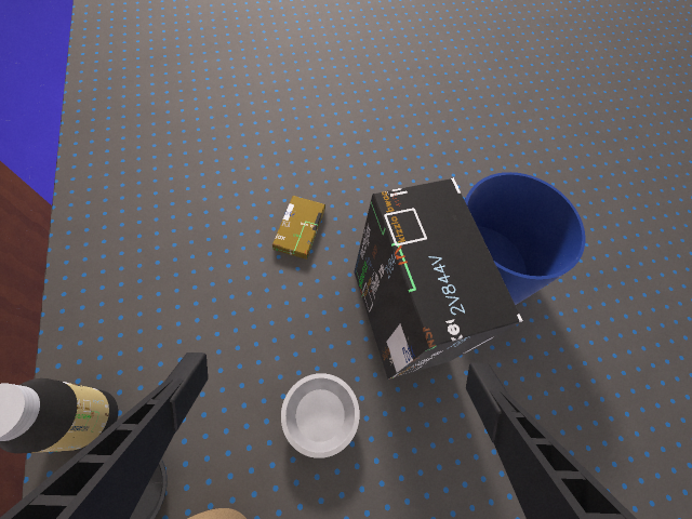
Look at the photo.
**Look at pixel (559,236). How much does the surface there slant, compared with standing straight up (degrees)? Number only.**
0

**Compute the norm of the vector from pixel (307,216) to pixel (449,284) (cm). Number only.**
19

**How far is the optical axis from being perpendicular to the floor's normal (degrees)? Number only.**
65

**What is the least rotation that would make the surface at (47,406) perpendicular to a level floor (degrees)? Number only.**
25

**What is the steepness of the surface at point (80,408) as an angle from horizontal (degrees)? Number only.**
90

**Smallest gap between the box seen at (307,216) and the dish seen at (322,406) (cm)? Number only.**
11

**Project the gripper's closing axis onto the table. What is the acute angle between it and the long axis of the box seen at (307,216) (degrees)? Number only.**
76

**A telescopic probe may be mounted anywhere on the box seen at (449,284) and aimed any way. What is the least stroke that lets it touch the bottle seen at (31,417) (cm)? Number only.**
22

